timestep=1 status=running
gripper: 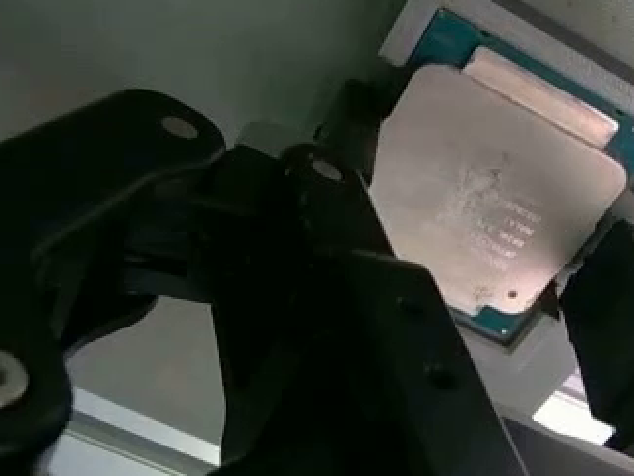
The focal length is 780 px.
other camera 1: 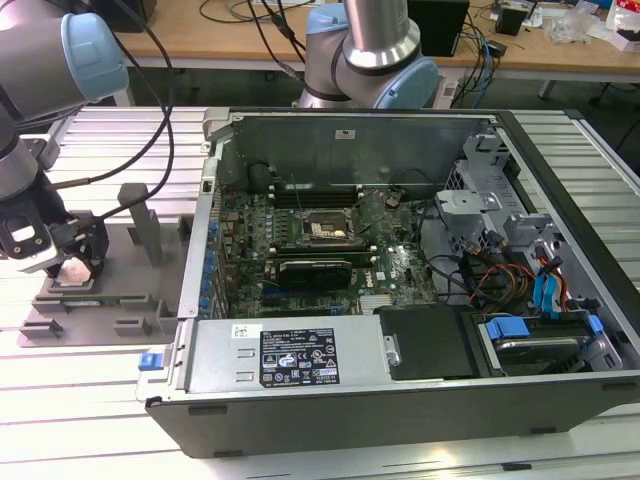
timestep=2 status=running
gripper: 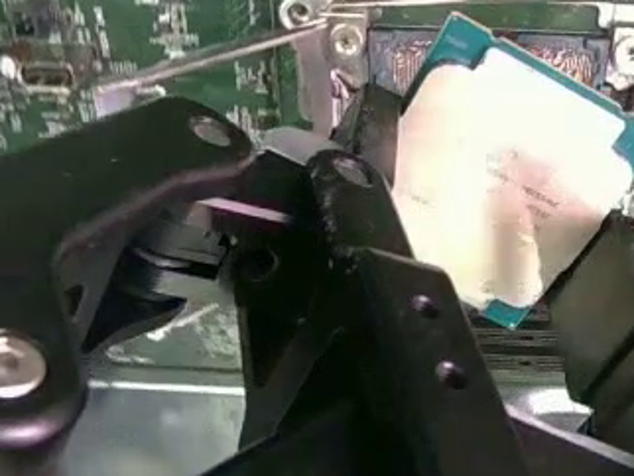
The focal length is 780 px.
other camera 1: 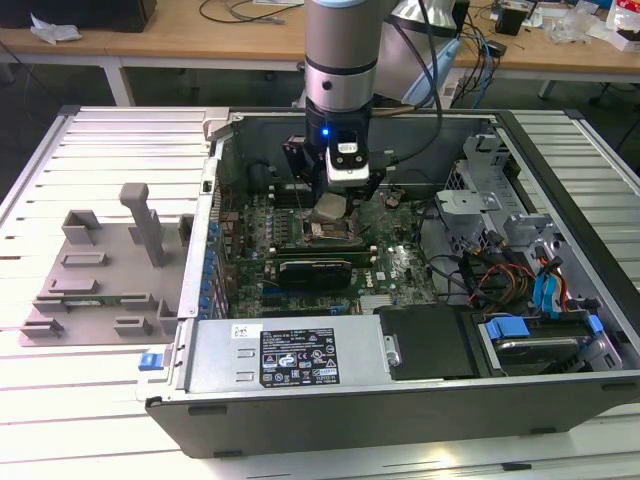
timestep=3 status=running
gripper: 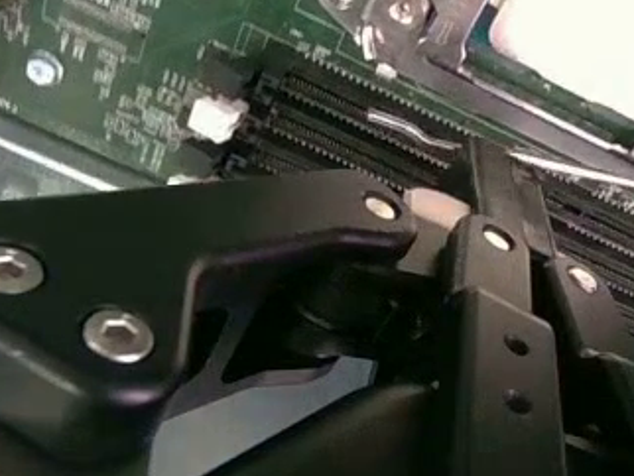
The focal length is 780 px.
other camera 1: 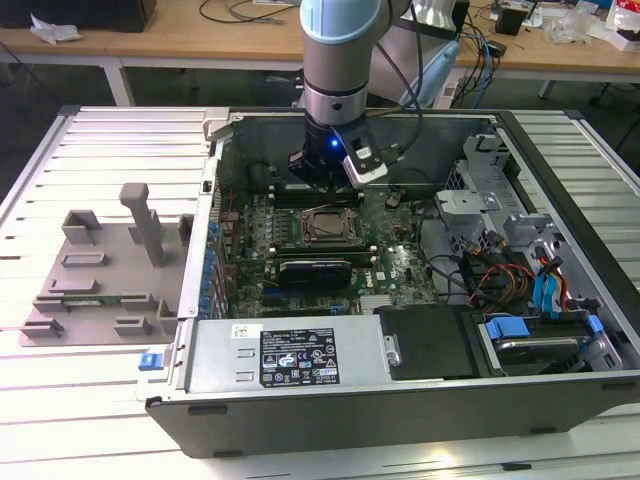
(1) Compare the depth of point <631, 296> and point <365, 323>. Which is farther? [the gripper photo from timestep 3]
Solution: point <631, 296>
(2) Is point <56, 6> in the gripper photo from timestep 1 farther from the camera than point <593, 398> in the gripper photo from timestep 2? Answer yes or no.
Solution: Yes.
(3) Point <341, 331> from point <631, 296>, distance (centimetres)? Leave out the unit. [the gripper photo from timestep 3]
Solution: 10
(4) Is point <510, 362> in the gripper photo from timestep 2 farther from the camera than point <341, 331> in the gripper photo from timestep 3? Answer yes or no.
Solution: Yes.
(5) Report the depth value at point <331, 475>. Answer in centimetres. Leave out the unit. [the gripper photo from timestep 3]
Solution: 7
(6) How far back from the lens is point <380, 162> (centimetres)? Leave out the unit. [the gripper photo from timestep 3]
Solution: 18
